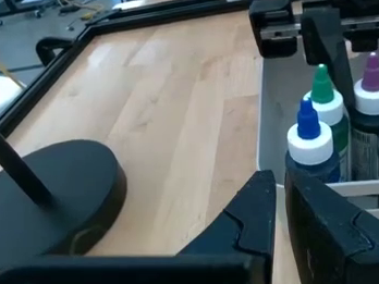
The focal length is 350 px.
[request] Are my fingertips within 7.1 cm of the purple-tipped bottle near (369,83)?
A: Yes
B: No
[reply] B
